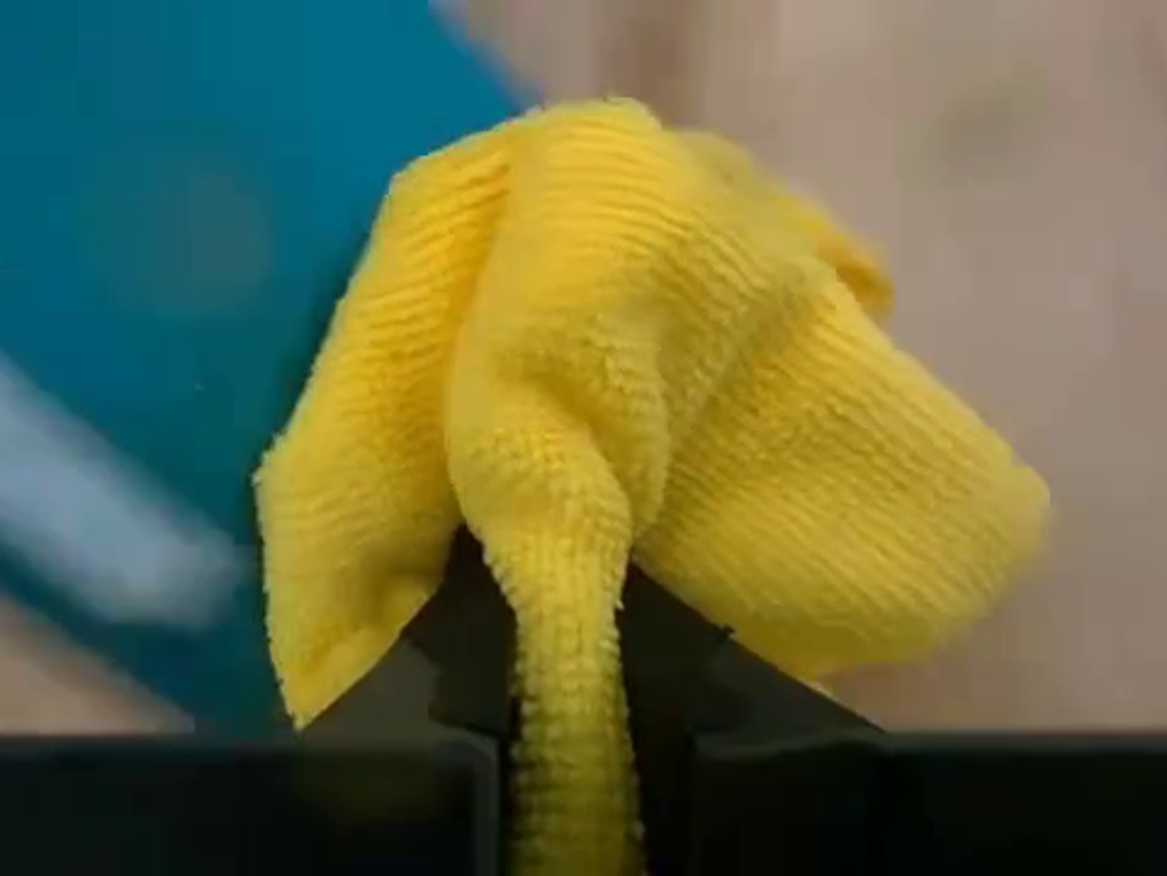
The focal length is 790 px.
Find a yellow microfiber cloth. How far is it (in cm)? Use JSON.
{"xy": [616, 388], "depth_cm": 9.3}
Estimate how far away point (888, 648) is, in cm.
10.9
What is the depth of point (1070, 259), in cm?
15.2
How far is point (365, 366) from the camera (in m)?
0.102
